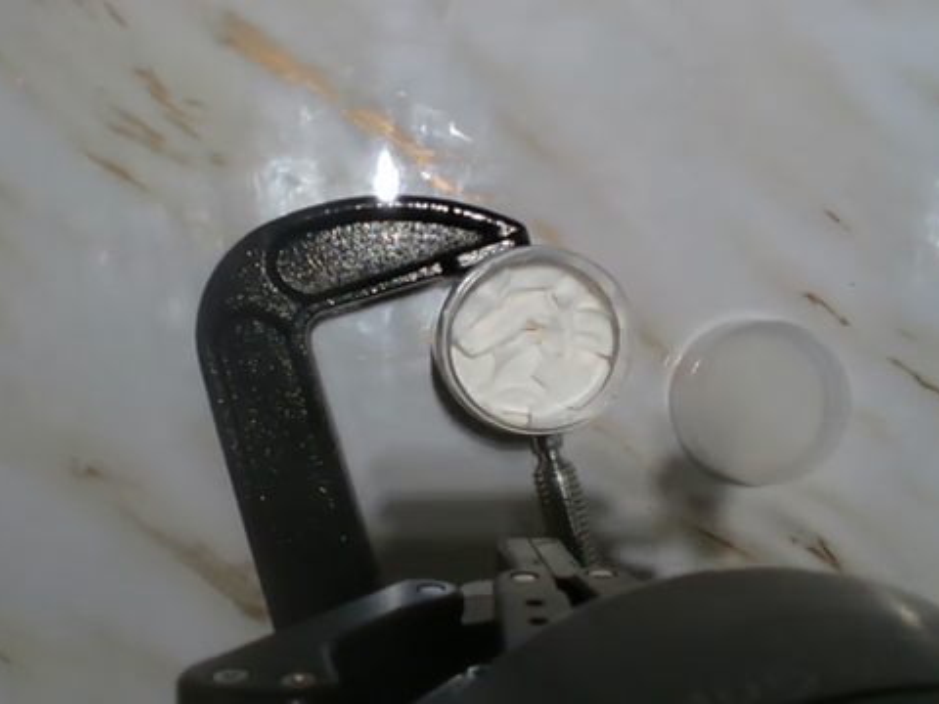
[INFO] direct distance the lid located at (754, 399)–the C-clamp located at (272, 431): 196 mm.
[INFO] grip width for the jar: 66 mm.
[INFO] the lid est. width: 73 mm.
